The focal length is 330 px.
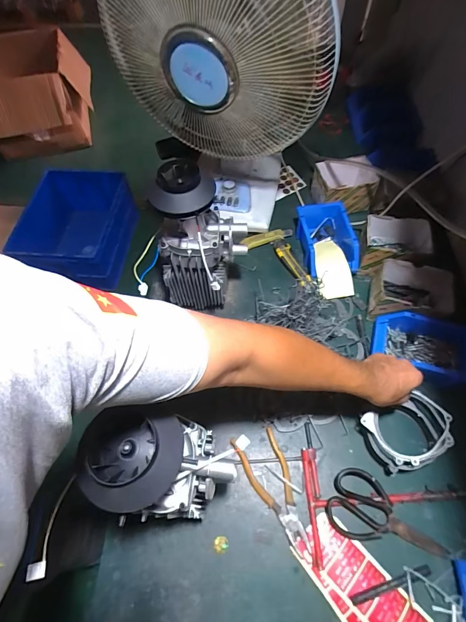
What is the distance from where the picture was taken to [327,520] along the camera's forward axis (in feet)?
1.851

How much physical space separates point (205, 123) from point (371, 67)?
2.488ft

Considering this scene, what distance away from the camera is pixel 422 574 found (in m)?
0.521

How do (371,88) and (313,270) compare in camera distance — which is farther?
(371,88)

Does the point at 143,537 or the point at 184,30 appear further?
the point at 143,537

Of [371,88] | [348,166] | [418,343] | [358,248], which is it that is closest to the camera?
[418,343]

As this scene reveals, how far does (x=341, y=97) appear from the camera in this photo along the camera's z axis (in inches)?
42.59

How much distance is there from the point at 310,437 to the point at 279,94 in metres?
0.615

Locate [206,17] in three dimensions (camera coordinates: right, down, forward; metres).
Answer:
(-0.044, -0.490, 0.549)

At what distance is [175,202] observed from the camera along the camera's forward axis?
1.657 ft

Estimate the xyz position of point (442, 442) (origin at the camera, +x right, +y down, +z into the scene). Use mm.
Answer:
(345, 216, 546)

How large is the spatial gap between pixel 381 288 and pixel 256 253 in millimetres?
314

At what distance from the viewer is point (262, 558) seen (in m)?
0.547

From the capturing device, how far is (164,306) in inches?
12.10

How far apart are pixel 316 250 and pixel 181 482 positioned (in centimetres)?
61.7

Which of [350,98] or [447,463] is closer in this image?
[447,463]

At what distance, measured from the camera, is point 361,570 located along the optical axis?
1.735ft

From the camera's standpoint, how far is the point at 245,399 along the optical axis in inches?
26.44

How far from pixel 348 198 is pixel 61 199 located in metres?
1.413

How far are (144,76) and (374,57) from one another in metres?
0.810

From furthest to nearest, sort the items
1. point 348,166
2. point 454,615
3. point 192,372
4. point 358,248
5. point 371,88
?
1. point 371,88
2. point 348,166
3. point 358,248
4. point 454,615
5. point 192,372

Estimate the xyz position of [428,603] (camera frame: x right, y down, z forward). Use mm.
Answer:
(299, 447, 510)

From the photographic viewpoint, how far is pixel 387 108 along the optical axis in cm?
108.7
